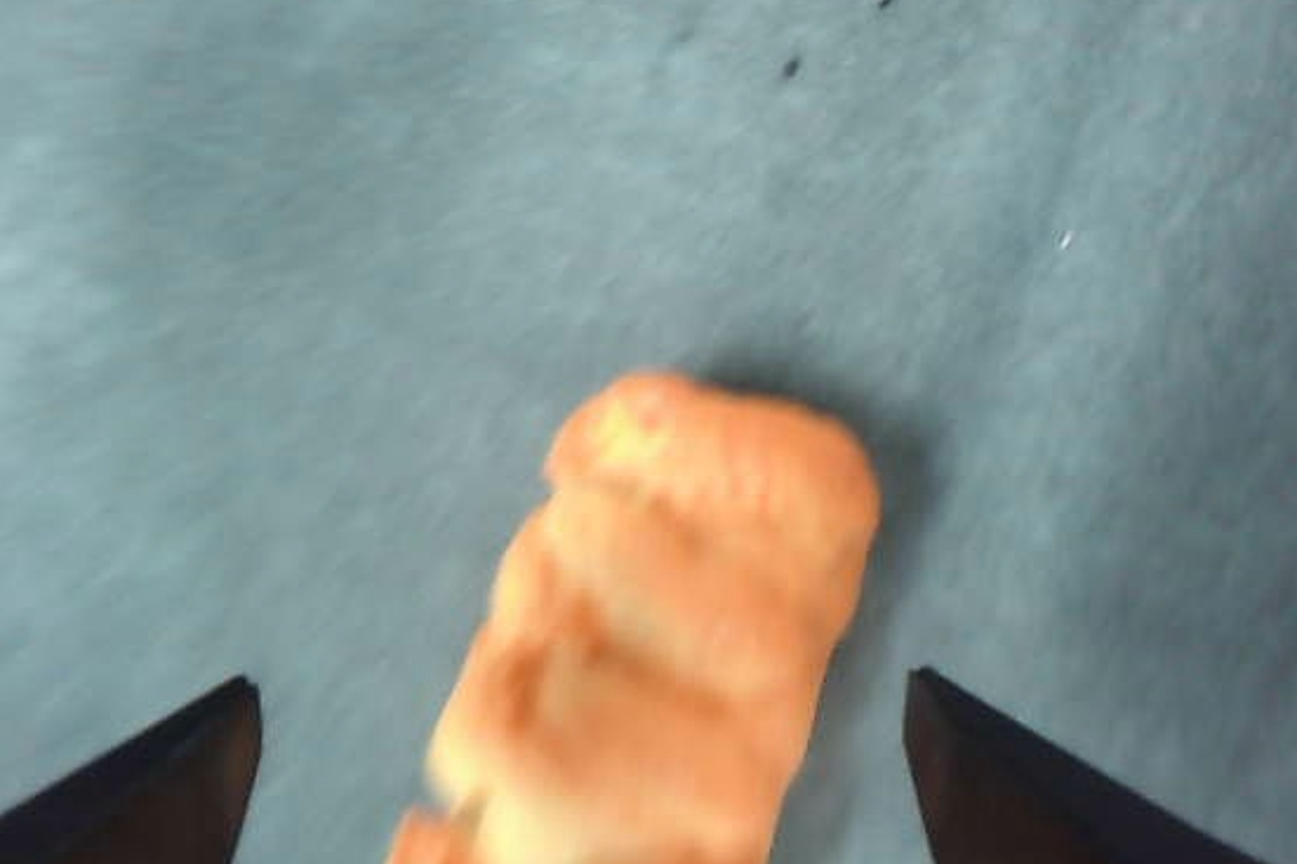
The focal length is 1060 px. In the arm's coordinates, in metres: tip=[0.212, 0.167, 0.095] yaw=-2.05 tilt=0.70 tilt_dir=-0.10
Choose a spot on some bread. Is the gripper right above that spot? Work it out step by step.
Bread: pixel (632, 681)
Going straight down, the gripper lands at: (661, 718)
Error right in the image ≈ -0.004 m
Error up in the image ≈ 0.006 m
Image right, in the arm's axes = (cos(yaw), sin(yaw)) = (cos(-2.05), sin(-2.05)) = (-0.461, -0.887)
Image up, in the arm's axes = (-sin(yaw), cos(yaw)) = (0.887, -0.461)
Move = error right · image right + error up · image up = -0.004 · (-0.461, -0.887) + 0.006 · (0.887, -0.461) = (0.007, 0.001) m
Goal = tip + move = (0.212, 0.167) + (0.007, 0.001) = (0.219, 0.168) m
Distance to move = √(0.007² + 0.001²) = 0.007 m
Lined up (within 0.02 m)? 0.007 < 0.02, so yes
